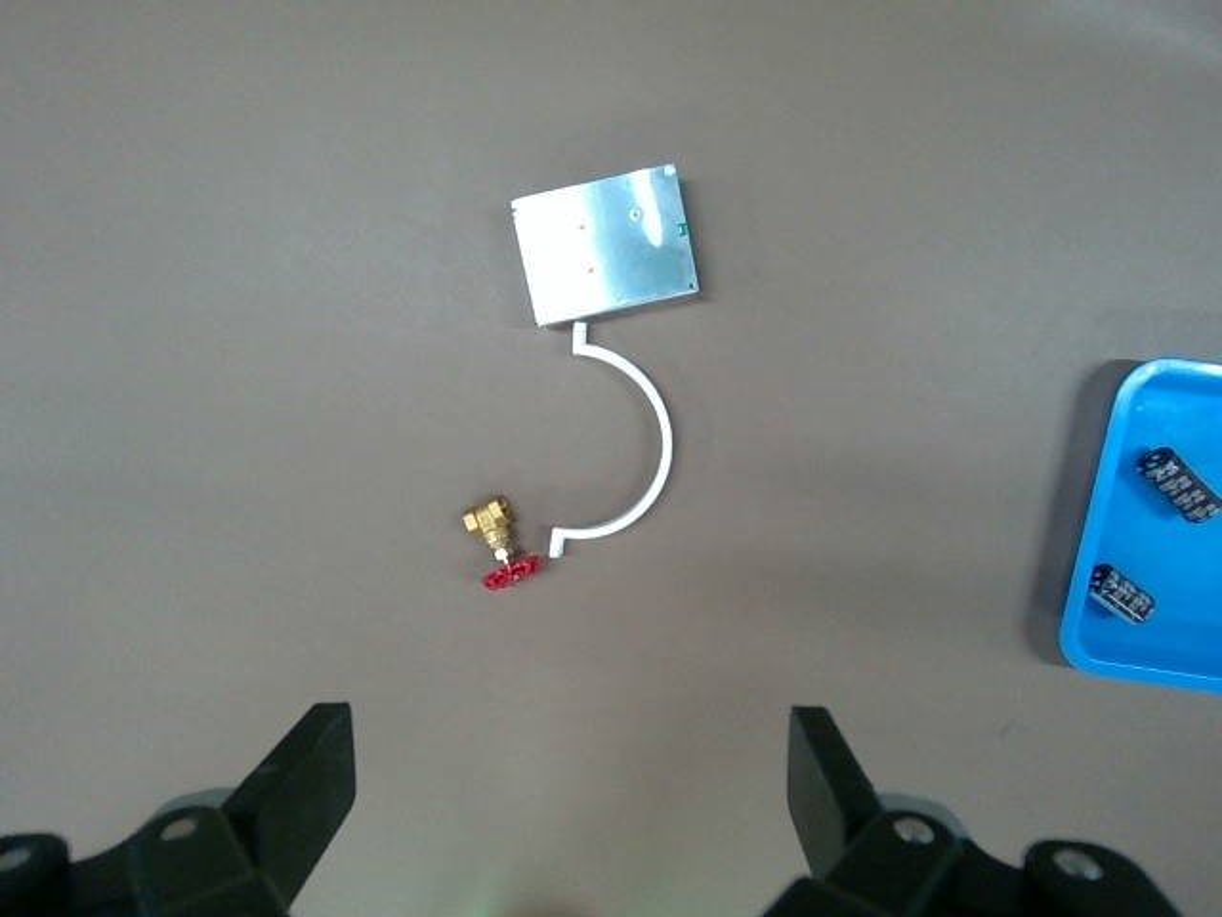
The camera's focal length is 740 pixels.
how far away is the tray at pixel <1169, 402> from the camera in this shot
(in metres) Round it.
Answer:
Around 0.60 metres
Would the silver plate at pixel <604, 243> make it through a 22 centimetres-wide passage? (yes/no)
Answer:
Yes
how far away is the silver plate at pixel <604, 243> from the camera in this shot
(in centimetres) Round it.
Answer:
Around 57 centimetres
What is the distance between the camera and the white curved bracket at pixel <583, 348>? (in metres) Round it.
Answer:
Around 0.60 metres
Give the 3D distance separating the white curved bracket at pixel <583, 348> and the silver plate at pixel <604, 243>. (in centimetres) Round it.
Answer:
Around 8 centimetres
